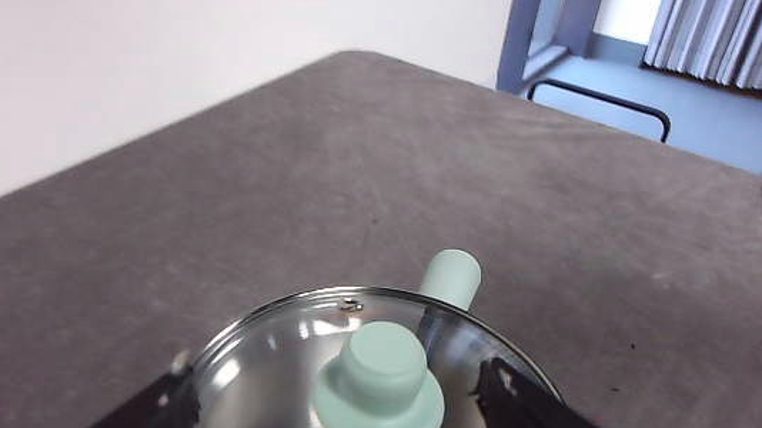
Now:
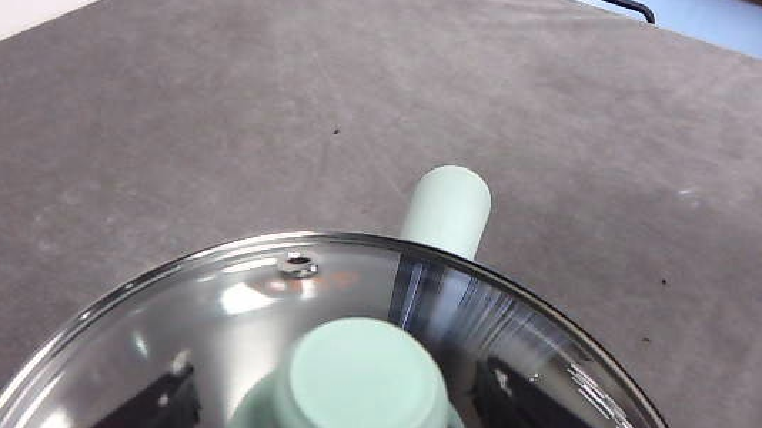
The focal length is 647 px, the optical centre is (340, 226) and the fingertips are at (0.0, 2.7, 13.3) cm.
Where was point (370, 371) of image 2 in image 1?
[389, 345]
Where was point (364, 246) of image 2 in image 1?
[392, 299]
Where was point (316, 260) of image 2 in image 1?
[361, 302]
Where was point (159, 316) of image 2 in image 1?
[278, 327]
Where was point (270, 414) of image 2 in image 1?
[339, 367]
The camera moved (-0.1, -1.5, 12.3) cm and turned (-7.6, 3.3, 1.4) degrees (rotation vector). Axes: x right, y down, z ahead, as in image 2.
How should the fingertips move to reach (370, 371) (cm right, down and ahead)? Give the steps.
Match in image 1: (389, 345)
Lens distortion: small
Corrected for the turn = (389, 345) rotated by (7.6, -3.3, -1.4) degrees = (353, 257)
Shift in y = 257 - 371 = -114 px
Pixels from centre = 257 - 226 = 31 px
Depth = (focal length * move down - pixels from centre * move ahead) / shift = (647 * (-1.5) - 31 * 12.3) / (-114) = (-970.5 - 381.3) / (-114) = -1351.8 / (-114) = 11.9 cm
Right of the camera = (x - centre x) * depth / focal length = (370 - 340) * 11.9 / 647 = 0.6 cm
Down from the camera = (y - centre y) * depth / focal length = (371 - 226) * 11.9 / 647 = 2.7 cm
From the fingertips = (right, down, depth) - fingertips = (0.6, 2.7, 11.9) - (0.0, 2.7, 13.3) = (0.6, 0.0, -1.4) cm
Between the fingers? yes
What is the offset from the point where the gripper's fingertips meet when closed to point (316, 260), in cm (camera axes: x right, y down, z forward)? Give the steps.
Match in image 1: (361, 302)
Lens distortion: small
Corrected for the turn = (361, 302) rotated by (7.6, -3.3, -1.4) degrees = (324, 216)
Shift in y = 216 - 260 = -44 px
Pixels from centre = 216 - 226 = -10 px
Depth = (focal length * move down - pixels from centre * move ahead) / shift = (647 * (-1.5) - (-10) * 12.3) / (-44) = (-970.5 - (-123)) / (-44) = -847.5 / (-44) = 19.3 cm
Right of the camera = (x - centre x) * depth / focal length = (316 - 340) * 19.3 / 647 = -0.7 cm
Down from the camera = (y - centre y) * depth / focal length = (260 - 226) * 19.3 / 647 = 1.0 cm
From the fingertips = (right, down, depth) - fingertips = (-0.7, 1.0, 19.3) - (0.0, 2.7, 13.3) = (-0.7, -1.7, 6.0) cm
Between the fingers? no
